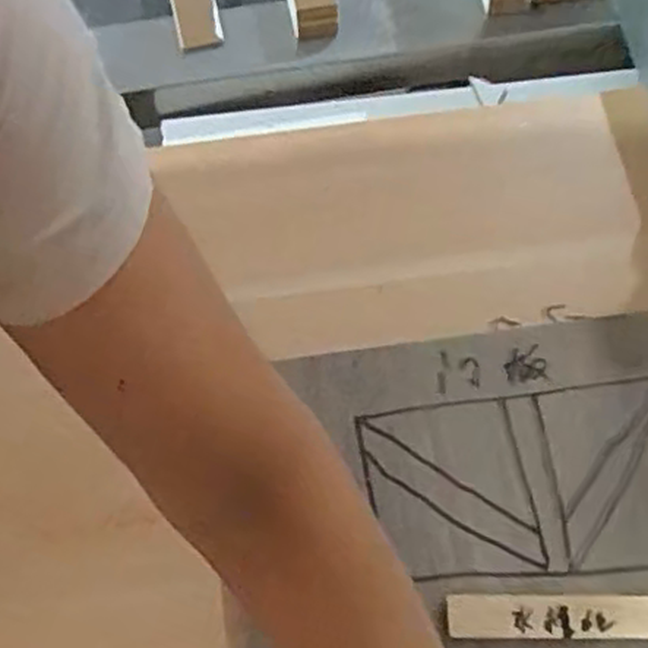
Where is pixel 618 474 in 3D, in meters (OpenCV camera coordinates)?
(0.187, 0.095, 0.552)

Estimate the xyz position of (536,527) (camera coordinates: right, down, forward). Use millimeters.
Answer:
(131, 126, 537)

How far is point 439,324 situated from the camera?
1.919ft

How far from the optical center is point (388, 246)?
604 millimetres

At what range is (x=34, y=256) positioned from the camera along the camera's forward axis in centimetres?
26.5

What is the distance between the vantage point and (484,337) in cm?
57.8

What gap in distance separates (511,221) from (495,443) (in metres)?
0.17

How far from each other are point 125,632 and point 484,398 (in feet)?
0.90

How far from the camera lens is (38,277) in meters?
0.27

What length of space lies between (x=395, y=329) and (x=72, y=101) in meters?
0.37

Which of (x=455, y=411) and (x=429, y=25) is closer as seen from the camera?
(x=455, y=411)

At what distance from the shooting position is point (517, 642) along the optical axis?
0.52m

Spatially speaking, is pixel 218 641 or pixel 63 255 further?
pixel 218 641

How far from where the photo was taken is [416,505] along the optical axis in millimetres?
540

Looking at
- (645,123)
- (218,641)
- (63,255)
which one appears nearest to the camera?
(63,255)

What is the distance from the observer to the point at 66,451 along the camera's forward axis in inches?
21.32

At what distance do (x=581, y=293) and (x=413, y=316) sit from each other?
0.395 feet

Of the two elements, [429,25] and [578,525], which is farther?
[429,25]

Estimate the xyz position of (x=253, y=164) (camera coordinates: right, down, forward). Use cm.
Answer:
(-5.1, -11.7, 60.1)

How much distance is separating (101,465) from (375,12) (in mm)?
416

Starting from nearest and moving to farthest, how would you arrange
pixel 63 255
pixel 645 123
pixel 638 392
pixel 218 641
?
pixel 63 255 < pixel 218 641 < pixel 638 392 < pixel 645 123

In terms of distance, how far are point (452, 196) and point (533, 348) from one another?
126mm

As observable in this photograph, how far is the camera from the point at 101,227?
27.1 centimetres
